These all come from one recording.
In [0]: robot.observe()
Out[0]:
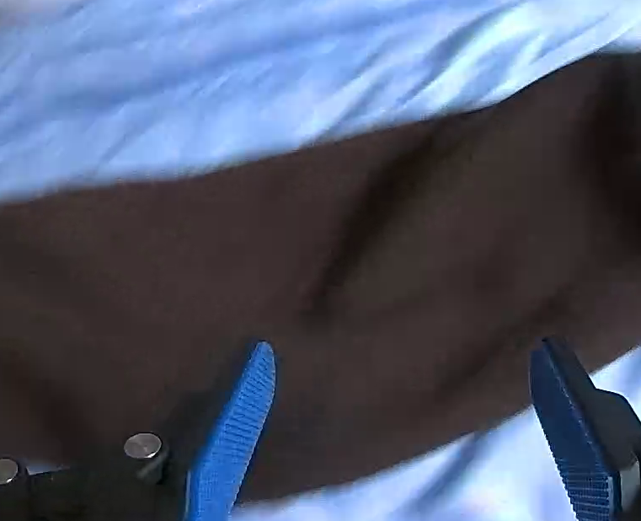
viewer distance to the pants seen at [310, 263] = 26.6 cm
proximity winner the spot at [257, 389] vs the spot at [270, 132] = the spot at [257, 389]
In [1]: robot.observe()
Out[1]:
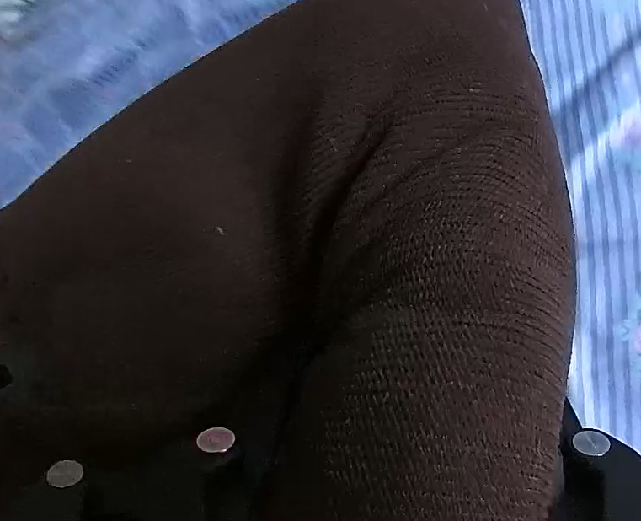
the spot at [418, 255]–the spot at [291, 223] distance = 3.8 cm
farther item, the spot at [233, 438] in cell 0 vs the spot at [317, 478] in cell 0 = the spot at [317, 478] in cell 0
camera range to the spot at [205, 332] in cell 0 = 25.3 cm
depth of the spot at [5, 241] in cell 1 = 14.8 cm
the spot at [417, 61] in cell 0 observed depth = 32.9 cm
